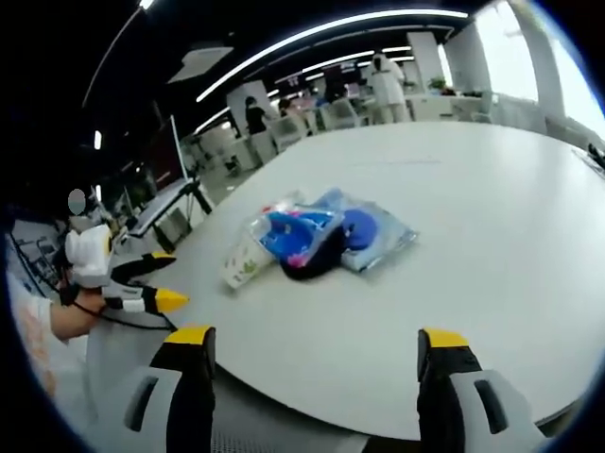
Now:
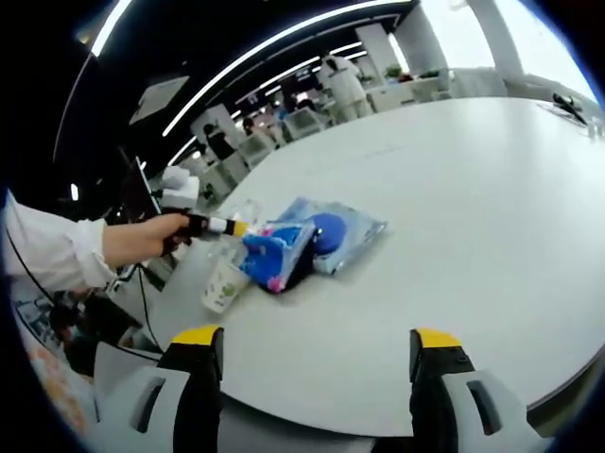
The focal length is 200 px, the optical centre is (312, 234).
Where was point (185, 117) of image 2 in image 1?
[222, 87]
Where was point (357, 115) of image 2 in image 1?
[394, 118]
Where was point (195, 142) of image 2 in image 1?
[227, 113]
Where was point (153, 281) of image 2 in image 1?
[161, 241]
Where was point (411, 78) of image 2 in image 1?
[454, 94]
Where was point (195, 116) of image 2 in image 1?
[231, 88]
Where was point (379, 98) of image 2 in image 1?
[419, 106]
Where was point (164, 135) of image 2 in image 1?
[197, 100]
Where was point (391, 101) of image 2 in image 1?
[430, 112]
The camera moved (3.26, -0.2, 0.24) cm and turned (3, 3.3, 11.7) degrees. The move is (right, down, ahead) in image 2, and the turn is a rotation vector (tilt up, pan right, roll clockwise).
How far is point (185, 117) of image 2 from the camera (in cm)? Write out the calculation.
Match in image 1: (222, 87)
Lens distortion: too large to triangulate
Depth by eye ≈ 360.6 cm
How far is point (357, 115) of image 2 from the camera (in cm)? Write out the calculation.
Match in image 1: (394, 118)
Lens distortion: too large to triangulate
Depth by eye ≈ 240.7 cm
